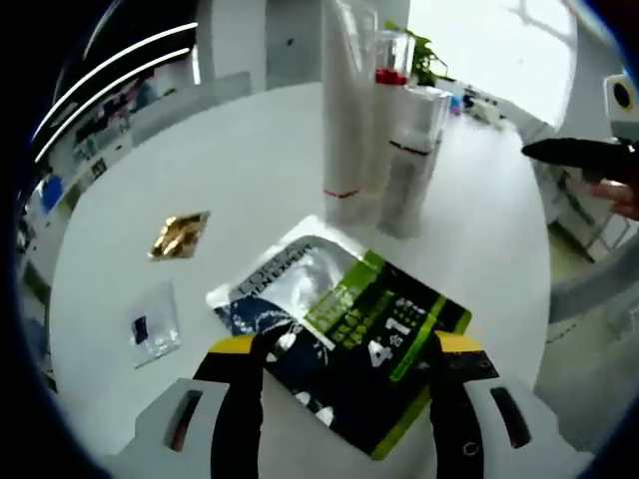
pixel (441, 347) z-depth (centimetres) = 8.0
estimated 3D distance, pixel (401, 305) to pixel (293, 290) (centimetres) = 7.5
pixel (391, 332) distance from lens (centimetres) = 12.4
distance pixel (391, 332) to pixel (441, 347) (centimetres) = 4.6
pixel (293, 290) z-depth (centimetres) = 14.2
